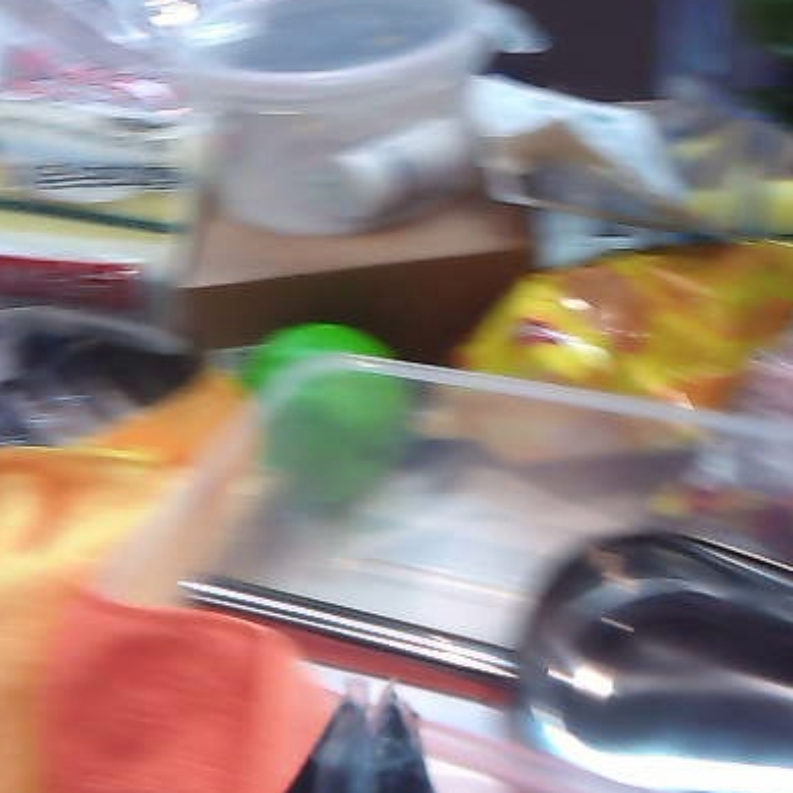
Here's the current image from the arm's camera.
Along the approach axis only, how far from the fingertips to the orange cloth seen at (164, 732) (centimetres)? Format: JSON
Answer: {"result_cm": 9.1}
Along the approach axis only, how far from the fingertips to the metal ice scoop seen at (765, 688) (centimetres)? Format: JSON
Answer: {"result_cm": 13.7}
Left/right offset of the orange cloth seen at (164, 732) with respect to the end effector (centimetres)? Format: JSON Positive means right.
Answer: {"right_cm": -6.7}
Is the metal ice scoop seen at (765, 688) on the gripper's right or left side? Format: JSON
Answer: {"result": "right"}
